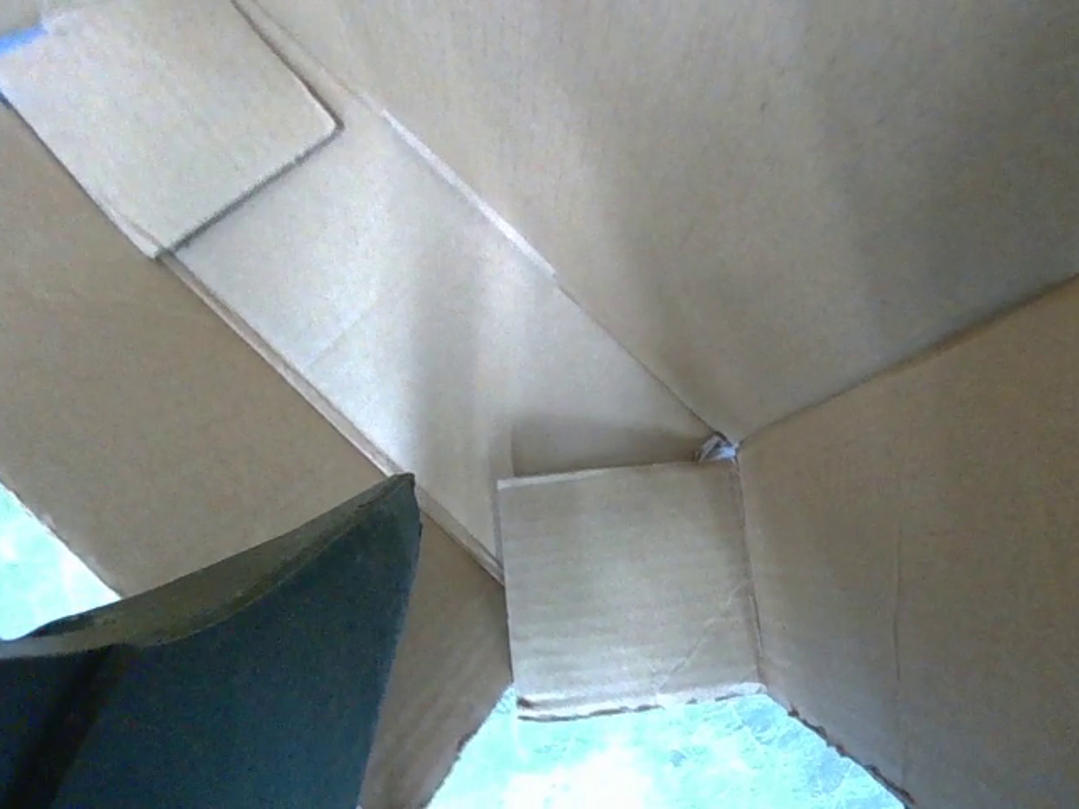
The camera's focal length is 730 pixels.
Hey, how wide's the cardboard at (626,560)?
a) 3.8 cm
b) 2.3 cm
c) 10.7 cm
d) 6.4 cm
d
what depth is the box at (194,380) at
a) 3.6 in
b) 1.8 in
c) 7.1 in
c
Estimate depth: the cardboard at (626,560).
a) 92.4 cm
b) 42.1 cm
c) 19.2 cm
c
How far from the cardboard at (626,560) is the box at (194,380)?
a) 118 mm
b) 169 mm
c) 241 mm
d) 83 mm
a
